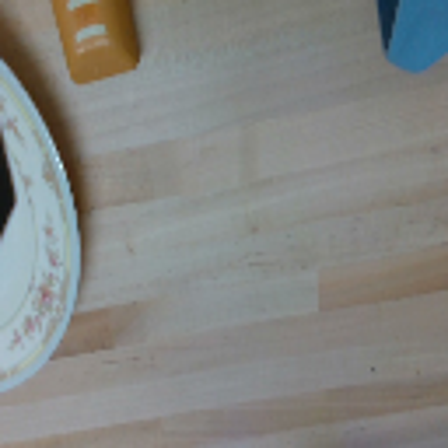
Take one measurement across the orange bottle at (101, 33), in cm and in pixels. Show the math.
Real size ≈ 4.6 cm
Edges: (63, 43), (130, 26)
Size in pixels = sqrt((130 - 63)^2 + (43 - 26)^2) = 69 px
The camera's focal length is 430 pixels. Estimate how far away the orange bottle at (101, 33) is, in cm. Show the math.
Depth = focal length * real size / size in pixels = 430 * 4.6 / 69 = 28.7 cm
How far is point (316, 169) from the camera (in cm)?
34.1
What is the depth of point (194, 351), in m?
0.403
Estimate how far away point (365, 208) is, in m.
0.352
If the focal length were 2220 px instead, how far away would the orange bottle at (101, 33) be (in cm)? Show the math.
Depth = focal length * real size / size in pixels = 2220 * 4.6 / 69 = 148.0 cm
